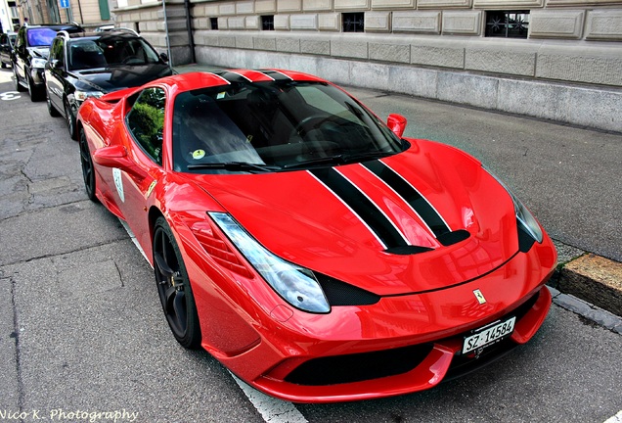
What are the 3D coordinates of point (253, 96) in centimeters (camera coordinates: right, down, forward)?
(-38, -77, 369)

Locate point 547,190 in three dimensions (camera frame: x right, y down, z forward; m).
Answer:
(2.18, -0.19, 5.07)

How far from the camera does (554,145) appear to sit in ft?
21.5

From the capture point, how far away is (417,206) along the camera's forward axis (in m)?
2.87

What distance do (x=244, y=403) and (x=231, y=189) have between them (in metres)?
1.08

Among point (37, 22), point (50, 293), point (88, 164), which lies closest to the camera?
point (50, 293)

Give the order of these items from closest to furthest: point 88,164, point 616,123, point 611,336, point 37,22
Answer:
point 611,336
point 88,164
point 616,123
point 37,22

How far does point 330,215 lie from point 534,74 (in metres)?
6.42

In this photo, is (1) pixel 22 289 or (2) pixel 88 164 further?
(2) pixel 88 164

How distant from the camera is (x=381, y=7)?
10617 mm

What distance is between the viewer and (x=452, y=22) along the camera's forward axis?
9133 mm

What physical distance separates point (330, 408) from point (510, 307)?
3.12 ft

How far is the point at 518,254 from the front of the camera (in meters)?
2.73

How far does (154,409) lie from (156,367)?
366 mm

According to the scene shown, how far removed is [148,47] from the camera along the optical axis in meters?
9.78

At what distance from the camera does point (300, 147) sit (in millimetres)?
3400

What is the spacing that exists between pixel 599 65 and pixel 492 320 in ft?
19.9

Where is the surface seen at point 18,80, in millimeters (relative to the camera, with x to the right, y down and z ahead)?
(-8181, -3647, 15328)

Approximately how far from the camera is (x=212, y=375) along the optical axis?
113 inches

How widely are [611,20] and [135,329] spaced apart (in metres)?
6.78

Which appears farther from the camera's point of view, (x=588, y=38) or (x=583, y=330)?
(x=588, y=38)

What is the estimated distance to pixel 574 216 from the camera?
4453 mm

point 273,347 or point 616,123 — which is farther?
point 616,123
